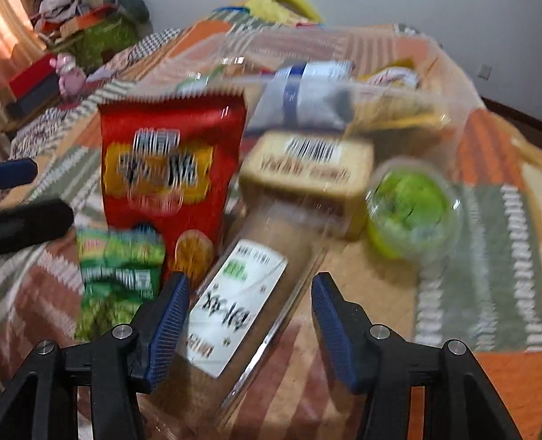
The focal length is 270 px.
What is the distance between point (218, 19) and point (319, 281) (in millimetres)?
760

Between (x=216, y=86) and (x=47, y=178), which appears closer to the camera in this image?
(x=216, y=86)

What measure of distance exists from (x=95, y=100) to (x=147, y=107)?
50.3cm

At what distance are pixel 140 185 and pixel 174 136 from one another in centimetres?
3.0

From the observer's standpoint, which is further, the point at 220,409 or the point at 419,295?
the point at 419,295

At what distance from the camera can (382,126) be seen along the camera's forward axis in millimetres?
148

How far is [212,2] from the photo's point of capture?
1.16 metres

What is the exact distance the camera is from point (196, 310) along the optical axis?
0.336 ft

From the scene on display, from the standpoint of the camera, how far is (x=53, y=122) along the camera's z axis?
2.028 ft

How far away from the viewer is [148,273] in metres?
0.13

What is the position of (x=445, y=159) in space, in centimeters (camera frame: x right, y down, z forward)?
(11.3, -3.8, 14.7)

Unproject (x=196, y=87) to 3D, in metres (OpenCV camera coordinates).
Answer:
(-0.041, -0.076, 0.139)

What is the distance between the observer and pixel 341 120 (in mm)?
159

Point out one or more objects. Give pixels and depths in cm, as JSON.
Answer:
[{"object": "red snack bag", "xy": [168, 167], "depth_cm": 12.4}]

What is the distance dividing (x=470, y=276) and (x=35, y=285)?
0.30m

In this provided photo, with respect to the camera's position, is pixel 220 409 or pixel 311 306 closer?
pixel 220 409

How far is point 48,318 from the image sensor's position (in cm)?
13.4

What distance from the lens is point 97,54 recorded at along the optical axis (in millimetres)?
1077
